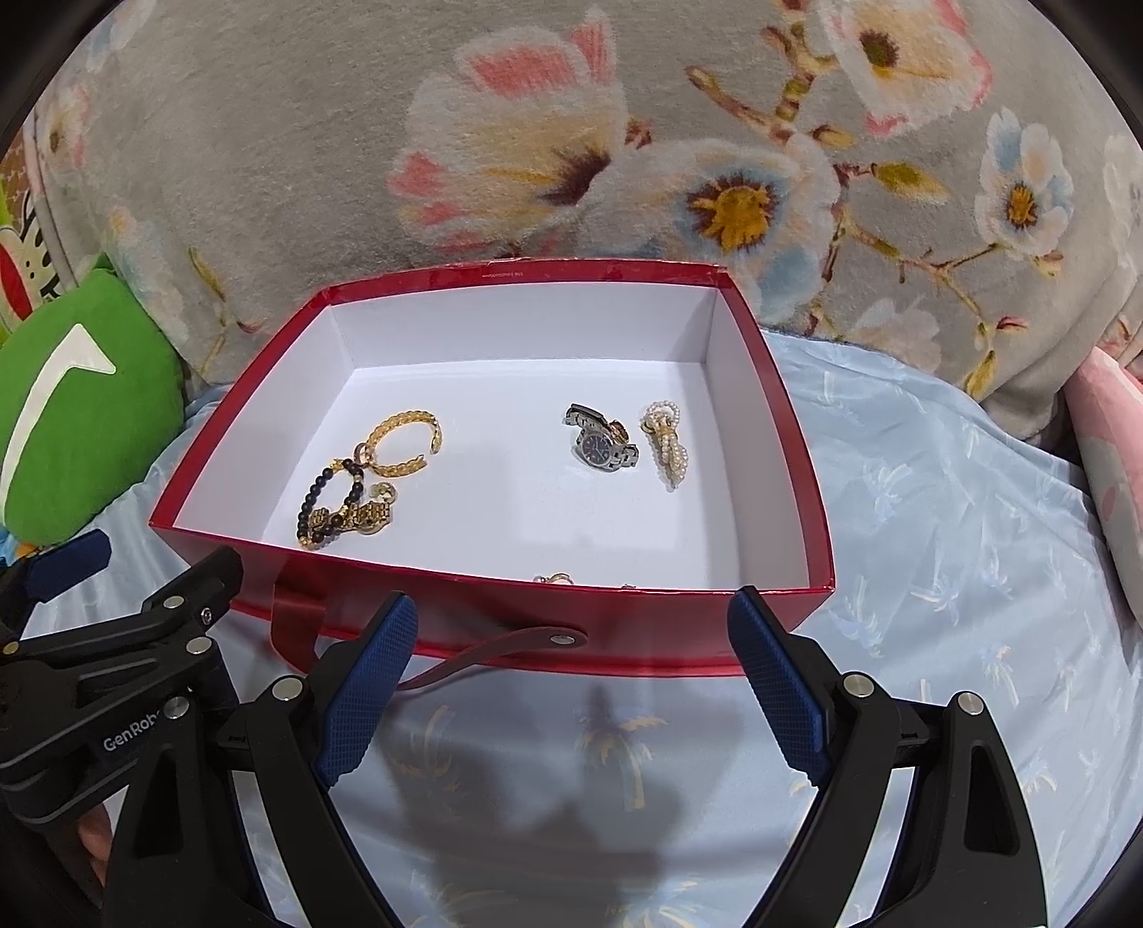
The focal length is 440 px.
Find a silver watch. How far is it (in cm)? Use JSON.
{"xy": [602, 447], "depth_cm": 28.4}
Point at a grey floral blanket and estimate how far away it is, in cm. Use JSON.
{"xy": [571, 142], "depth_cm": 24.0}
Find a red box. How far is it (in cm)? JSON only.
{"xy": [501, 620], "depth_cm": 16.1}
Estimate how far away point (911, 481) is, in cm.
27.4
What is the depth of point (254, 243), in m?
0.274
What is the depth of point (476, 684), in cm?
20.0
